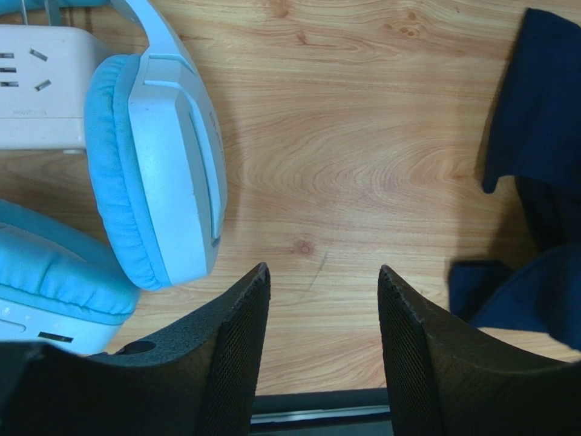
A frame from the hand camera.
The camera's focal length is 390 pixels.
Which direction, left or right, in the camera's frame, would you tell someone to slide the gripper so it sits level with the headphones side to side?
left
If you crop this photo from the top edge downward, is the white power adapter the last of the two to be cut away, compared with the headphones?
no
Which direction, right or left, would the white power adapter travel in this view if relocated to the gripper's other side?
right
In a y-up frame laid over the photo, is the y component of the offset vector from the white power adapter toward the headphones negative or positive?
negative
